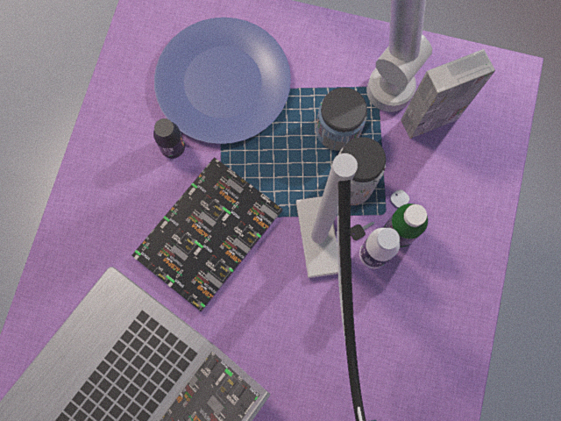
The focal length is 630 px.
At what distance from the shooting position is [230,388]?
0.858 metres

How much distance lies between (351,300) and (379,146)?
251mm

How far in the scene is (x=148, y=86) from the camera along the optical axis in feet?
3.541

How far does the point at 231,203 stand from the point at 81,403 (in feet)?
1.255

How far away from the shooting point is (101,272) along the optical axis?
1.003 m

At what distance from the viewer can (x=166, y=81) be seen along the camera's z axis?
1068 mm

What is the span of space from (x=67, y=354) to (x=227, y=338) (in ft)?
0.806

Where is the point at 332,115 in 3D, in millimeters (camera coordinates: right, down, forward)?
(80, -146, 967)

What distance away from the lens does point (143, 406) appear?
945 mm

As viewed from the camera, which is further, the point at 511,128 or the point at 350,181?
the point at 511,128

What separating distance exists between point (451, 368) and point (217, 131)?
0.531 meters

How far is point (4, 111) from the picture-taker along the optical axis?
1.947 metres

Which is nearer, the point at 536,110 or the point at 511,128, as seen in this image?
the point at 511,128

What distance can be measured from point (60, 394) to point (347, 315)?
0.473m

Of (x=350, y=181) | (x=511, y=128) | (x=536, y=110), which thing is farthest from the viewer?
(x=536, y=110)

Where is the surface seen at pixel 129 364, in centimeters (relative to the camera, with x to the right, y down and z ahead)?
(-23.1, 23.5, 95.9)

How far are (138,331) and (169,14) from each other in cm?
55.4

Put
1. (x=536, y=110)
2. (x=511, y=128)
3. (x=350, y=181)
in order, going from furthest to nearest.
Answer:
(x=536, y=110)
(x=511, y=128)
(x=350, y=181)

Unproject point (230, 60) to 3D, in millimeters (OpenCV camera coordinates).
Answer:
(-86, -258, 1087)

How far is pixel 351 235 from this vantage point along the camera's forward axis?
101.9 cm

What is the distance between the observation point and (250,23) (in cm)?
109.2

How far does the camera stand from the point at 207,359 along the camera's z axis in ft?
3.121
